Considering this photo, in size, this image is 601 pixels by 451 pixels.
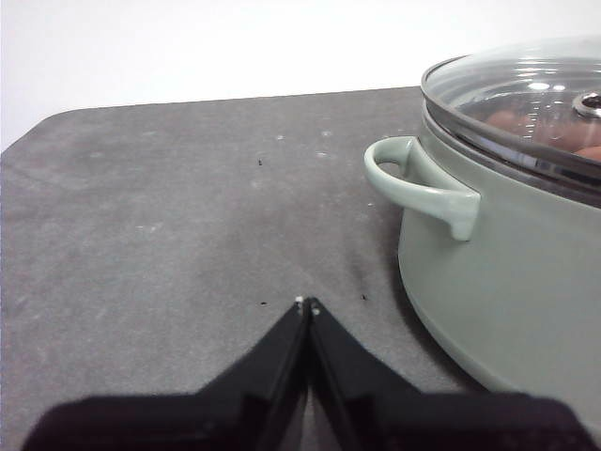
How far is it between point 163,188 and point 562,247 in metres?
0.398

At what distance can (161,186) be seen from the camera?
18.55 inches

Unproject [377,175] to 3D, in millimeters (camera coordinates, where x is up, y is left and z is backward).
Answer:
(24, -33, -204)

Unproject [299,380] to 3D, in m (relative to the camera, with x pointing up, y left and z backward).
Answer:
(-0.037, 0.002, -0.103)

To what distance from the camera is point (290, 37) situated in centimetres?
70.7

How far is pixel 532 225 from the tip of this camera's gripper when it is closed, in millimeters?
105

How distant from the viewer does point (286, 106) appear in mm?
695

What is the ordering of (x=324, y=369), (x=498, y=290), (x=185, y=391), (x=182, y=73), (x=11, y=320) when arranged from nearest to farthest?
(x=324, y=369) < (x=498, y=290) < (x=185, y=391) < (x=11, y=320) < (x=182, y=73)

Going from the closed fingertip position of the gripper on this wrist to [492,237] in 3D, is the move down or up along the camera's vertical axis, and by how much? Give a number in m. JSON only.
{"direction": "up", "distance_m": 0.025}

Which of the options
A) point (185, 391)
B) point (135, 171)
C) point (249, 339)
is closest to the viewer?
point (185, 391)

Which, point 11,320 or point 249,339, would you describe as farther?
point 11,320

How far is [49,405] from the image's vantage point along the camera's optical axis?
0.246 metres

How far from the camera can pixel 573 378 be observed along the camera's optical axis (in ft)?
0.577

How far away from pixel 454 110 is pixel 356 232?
0.196 metres

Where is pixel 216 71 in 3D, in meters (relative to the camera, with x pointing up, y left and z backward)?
(0.260, 0.154, -0.721)

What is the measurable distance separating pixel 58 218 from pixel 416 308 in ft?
1.165

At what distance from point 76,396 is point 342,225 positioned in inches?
9.55

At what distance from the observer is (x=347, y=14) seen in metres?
0.700

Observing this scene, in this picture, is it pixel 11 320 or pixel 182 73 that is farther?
pixel 182 73

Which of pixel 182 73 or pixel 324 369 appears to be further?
pixel 182 73

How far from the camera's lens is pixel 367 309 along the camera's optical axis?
30.1 centimetres

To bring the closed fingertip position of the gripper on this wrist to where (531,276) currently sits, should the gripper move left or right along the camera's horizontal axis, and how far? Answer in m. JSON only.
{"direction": "right", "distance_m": 0.092}

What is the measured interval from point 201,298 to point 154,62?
53.0 cm

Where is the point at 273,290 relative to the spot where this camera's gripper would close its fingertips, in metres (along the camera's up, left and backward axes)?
(-0.019, 0.027, -0.198)

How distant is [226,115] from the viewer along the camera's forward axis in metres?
0.669

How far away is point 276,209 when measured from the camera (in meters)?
0.419

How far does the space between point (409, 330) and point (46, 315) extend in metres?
0.256
